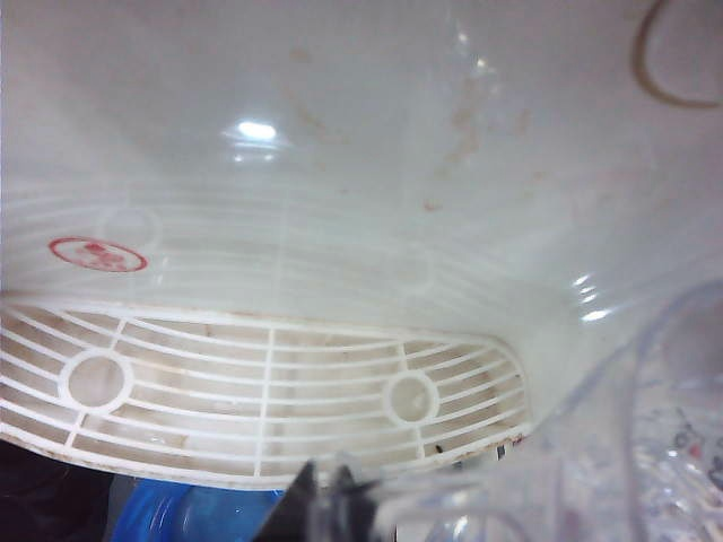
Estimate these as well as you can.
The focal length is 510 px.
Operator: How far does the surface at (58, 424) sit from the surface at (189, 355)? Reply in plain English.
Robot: Estimated: 4.9 cm.
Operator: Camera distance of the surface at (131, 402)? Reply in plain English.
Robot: Estimated at 19.1 cm.
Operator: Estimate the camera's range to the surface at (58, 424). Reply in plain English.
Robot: It's roughly 18.2 cm from the lens.
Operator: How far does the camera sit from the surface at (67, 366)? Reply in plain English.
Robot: The depth is 18.9 cm.
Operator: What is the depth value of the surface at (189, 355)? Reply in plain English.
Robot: The depth is 20.1 cm.
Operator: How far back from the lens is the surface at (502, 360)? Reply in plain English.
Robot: Roughly 22.8 cm from the viewpoint.
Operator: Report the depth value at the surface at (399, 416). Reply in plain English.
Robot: I'd say 21.2 cm.
